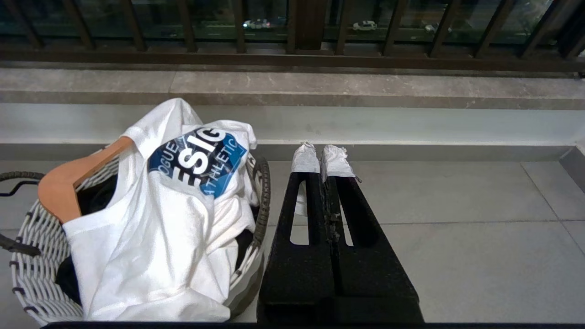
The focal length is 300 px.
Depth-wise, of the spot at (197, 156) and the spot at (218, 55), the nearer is the spot at (197, 156).
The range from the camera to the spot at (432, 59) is 76.9 cm.
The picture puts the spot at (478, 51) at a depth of 75.8 cm.
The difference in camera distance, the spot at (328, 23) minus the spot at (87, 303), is 40.7 cm.
